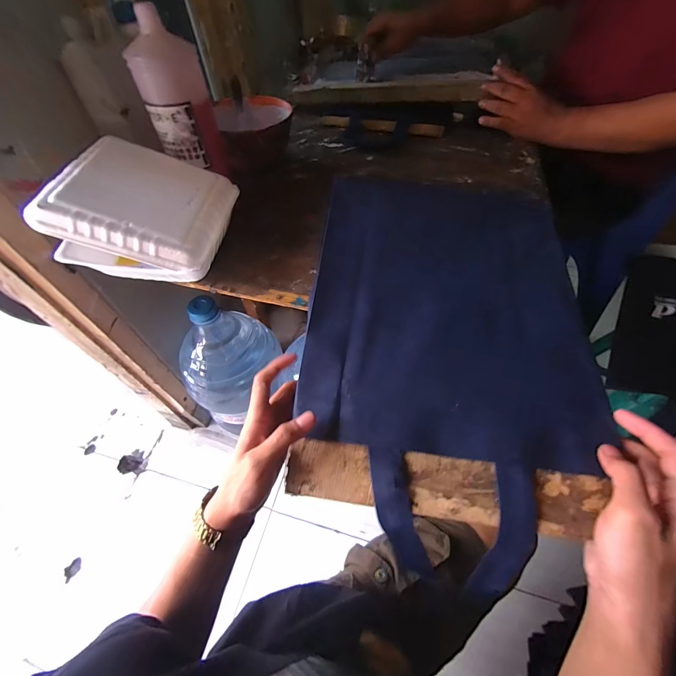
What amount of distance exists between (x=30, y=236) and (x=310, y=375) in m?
0.442

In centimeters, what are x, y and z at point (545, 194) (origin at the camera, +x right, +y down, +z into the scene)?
(35.8, -24.7, 52.4)

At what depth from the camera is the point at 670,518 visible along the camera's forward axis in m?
0.211

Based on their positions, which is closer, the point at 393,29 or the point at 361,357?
the point at 361,357

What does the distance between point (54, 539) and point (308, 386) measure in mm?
973

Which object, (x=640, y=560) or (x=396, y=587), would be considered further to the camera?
(x=396, y=587)

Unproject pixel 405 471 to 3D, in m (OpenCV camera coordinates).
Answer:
(0.060, 0.119, 0.274)

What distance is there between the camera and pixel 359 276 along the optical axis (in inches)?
14.49

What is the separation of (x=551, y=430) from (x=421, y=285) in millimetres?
190

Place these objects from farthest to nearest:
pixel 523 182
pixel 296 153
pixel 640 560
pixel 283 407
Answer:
pixel 296 153 > pixel 523 182 > pixel 283 407 > pixel 640 560

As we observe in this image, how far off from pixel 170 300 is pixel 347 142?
0.511 metres

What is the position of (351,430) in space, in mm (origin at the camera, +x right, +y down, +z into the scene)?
(13, 88, 292)

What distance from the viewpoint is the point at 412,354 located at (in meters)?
0.323

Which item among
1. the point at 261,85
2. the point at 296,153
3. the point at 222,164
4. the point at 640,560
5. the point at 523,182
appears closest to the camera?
the point at 640,560

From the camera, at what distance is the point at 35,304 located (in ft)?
1.685

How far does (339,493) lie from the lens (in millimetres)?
272

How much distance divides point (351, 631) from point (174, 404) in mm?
649

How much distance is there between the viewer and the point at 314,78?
34.78 inches

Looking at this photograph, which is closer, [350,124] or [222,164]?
[222,164]

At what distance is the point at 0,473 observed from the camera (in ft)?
2.958

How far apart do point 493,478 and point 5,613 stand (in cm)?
116.6

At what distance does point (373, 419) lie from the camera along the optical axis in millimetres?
295

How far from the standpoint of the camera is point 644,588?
7.98 inches
